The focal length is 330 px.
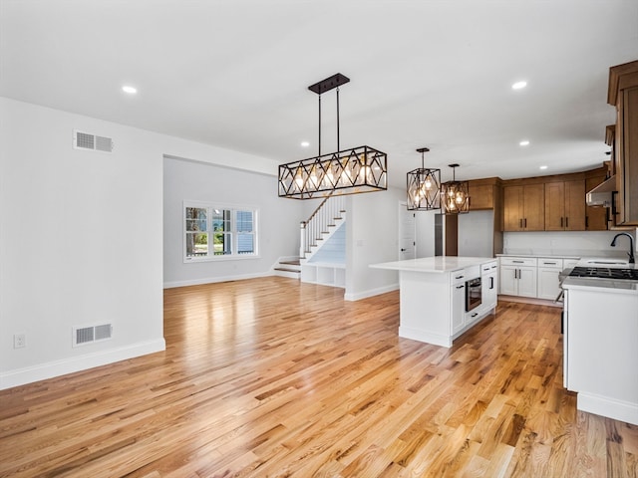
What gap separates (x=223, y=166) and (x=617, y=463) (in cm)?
459

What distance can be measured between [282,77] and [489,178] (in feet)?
18.0

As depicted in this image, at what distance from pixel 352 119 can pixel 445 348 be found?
2.72m

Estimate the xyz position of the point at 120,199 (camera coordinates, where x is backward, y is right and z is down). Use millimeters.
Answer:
(-3436, -2076, -411)

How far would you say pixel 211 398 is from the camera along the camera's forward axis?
2625mm

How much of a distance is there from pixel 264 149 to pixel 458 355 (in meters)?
3.44

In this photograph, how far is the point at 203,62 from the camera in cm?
222

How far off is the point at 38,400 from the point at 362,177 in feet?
10.2

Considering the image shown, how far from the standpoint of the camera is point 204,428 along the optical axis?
2.21 metres

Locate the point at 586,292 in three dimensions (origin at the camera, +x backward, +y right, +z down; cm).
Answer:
(-248, 201, 40)

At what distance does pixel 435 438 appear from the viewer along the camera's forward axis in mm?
2100

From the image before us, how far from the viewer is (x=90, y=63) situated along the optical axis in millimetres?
2223

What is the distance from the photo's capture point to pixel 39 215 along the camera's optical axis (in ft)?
9.79

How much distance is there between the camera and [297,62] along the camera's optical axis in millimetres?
2223

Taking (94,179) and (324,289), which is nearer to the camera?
(94,179)

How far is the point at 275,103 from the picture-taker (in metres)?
2.91

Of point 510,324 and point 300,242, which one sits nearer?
point 510,324

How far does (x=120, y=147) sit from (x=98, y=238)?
0.97 meters

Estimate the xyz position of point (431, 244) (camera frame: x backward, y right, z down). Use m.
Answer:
(-9.28, 3.16, 0.15)

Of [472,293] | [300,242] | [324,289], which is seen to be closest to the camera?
[472,293]

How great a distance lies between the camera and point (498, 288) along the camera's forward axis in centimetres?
643

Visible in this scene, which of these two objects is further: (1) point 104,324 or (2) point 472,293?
(2) point 472,293

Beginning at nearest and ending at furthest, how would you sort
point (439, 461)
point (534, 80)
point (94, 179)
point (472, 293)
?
point (439, 461), point (534, 80), point (94, 179), point (472, 293)
